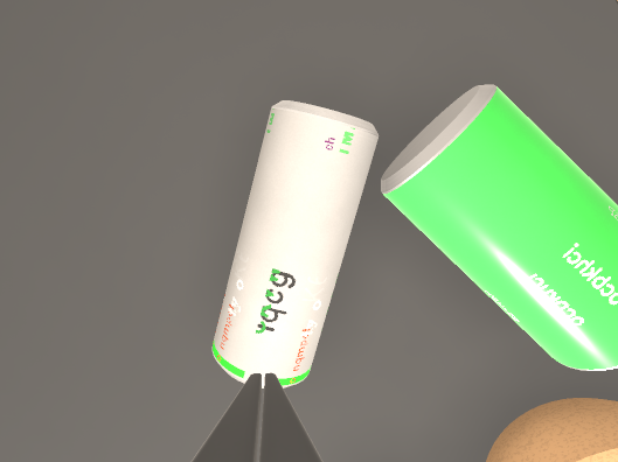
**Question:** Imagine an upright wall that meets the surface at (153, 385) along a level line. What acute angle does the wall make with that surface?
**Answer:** 90 deg

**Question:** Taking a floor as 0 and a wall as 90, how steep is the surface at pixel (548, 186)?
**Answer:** 22 deg

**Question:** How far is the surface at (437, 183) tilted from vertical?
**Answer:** 62 deg

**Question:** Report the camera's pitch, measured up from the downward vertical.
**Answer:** 12 deg

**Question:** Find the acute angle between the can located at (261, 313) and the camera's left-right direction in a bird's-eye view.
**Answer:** 75 deg

